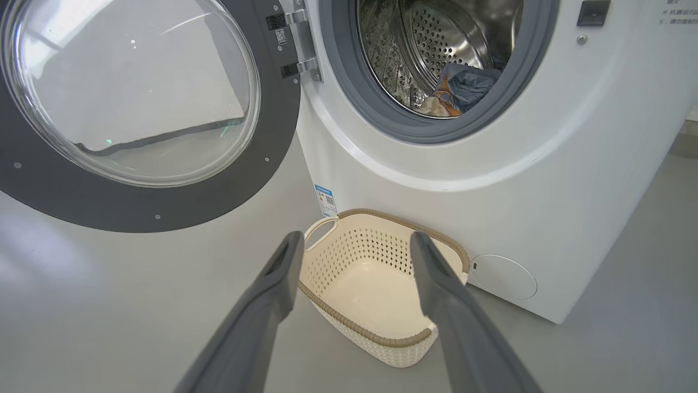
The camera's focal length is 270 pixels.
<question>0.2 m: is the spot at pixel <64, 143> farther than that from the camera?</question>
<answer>Yes.</answer>
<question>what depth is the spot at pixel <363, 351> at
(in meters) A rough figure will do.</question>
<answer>0.42</answer>
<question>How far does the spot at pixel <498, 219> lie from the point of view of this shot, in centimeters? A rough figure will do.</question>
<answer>36</answer>
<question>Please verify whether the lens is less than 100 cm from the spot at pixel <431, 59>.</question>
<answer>Yes.</answer>
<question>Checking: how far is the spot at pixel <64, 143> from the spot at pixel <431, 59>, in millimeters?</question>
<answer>635</answer>
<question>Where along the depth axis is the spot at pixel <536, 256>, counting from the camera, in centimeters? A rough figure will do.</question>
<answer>35</answer>
